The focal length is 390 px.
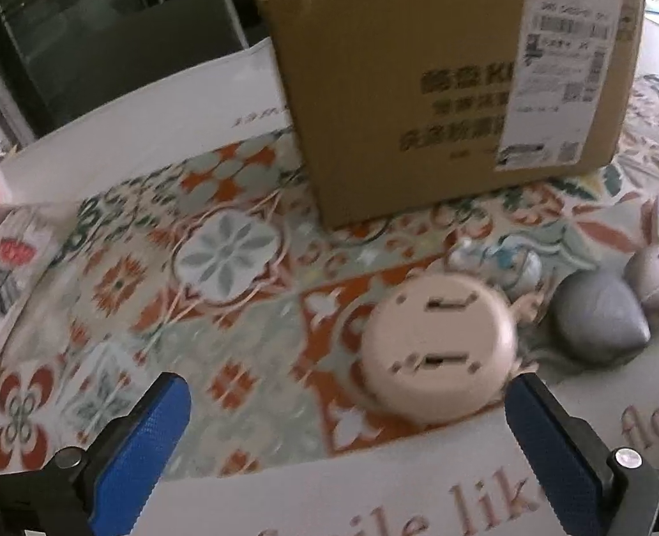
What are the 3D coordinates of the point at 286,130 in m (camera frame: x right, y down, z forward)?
(-0.042, -0.131, 0.358)

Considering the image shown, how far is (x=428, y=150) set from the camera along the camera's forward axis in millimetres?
216

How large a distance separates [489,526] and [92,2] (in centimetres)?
177.4

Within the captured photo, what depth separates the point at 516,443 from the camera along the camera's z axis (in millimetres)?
159

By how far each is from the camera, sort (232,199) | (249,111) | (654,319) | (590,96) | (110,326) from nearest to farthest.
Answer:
(654,319) → (590,96) → (110,326) → (232,199) → (249,111)

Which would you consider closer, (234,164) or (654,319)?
(654,319)

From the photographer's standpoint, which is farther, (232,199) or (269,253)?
(232,199)

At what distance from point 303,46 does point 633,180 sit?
0.27m

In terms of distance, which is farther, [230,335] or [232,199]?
[232,199]

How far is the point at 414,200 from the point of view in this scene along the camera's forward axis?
245 millimetres

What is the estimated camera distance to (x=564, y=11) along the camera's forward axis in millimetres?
150

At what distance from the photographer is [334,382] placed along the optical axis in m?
0.20

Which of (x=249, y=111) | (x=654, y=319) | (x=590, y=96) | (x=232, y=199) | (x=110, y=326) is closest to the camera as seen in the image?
(x=654, y=319)

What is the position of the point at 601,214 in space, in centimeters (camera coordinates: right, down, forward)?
(19.2, -3.8, 22.9)

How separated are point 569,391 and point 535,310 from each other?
0.05 meters

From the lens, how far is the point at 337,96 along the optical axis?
0.18 meters

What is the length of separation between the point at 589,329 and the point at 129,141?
502 millimetres

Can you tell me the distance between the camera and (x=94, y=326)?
0.832ft

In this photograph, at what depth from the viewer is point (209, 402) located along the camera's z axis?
20.3 cm

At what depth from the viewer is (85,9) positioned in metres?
1.07

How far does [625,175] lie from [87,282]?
0.46m

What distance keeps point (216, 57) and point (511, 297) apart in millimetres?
613

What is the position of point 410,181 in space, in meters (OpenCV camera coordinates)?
(0.049, -0.053, 0.233)
